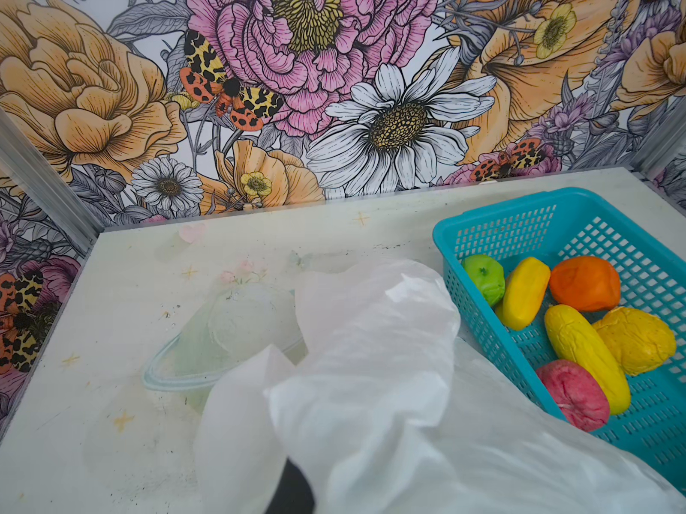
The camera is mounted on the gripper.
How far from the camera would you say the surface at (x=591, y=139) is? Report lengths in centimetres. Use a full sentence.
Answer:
The z-distance from the camera to the surface at (x=591, y=139) is 63.2 cm.
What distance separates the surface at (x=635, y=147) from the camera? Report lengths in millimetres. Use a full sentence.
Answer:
From where the picture was taken, the surface at (x=635, y=147) is about 668 mm away.
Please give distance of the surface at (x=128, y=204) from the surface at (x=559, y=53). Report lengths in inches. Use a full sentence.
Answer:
A straight line from the surface at (x=128, y=204) to the surface at (x=559, y=53) would be 32.1 in long.
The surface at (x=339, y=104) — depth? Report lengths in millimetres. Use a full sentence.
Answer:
Seen from the camera, the surface at (x=339, y=104) lies at a depth of 480 mm.
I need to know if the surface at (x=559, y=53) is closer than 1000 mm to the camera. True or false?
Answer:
True
